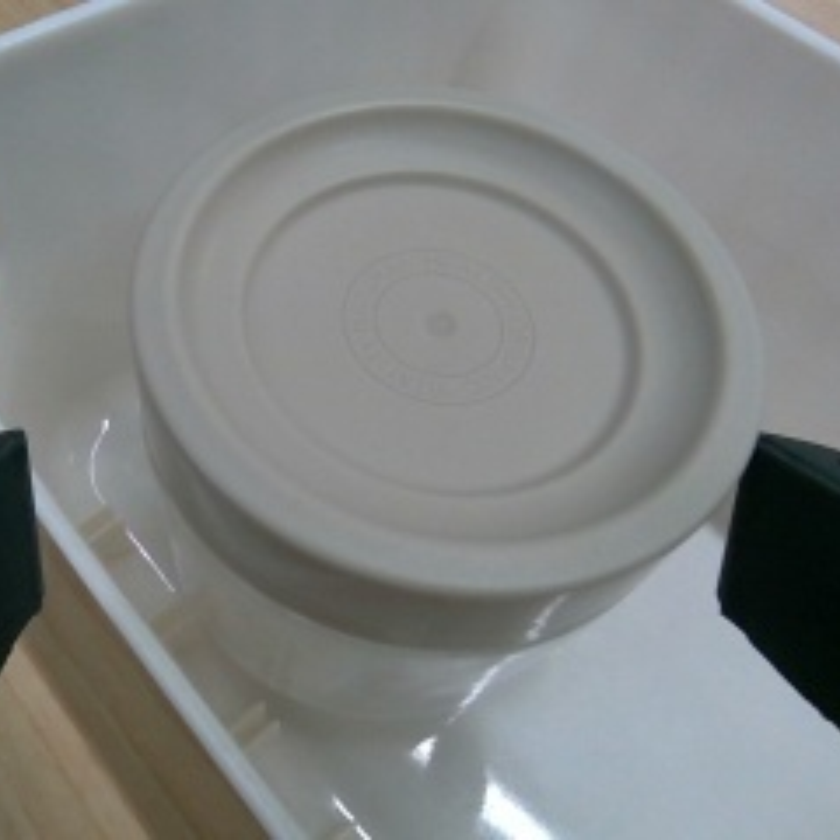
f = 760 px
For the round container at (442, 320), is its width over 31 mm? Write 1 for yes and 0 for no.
1

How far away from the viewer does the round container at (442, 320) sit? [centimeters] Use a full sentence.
The distance from the camera to the round container at (442, 320) is 10.0 cm.

